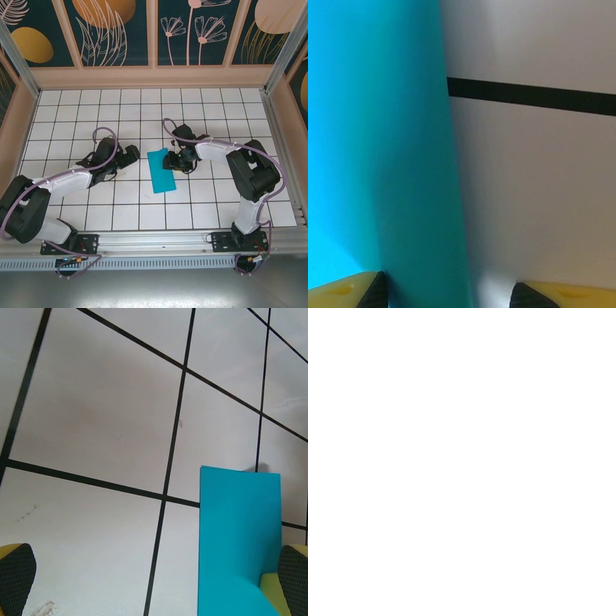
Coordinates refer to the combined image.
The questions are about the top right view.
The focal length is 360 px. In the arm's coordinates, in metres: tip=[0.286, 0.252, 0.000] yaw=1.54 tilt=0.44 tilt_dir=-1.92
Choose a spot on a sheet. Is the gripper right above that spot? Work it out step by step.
Sheet: at (315, 115)
Going straight down, the gripper lands at: (459, 287)
Error right in the picture ≈ -0.030 m
Error up in the picture ≈ 0.046 m
Picture right, in the arm's axes = (cos(yaw), sin(yaw)) = (cos(1.54), sin(1.54)) = (0.031, 1.000)
Picture up, in the arm's axes = (-sin(yaw), cos(yaw)) = (-1.000, 0.031)
Move = error right · picture right + error up · picture up = -0.030 · (0.031, 1.000) + 0.046 · (-1.000, 0.031) = (-0.047, -0.029) m
New position = tip + move = (0.286, 0.252) + (-0.047, -0.029) = (0.239, 0.223) m
Distance to move = √((-0.047)² + (-0.029)²) = 0.055 m
Lined up (within 0.02 m)? 0.055 ≥ 0.02, so no
